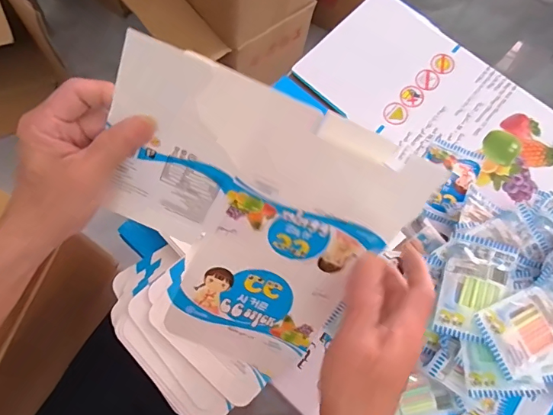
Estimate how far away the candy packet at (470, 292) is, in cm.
43.5
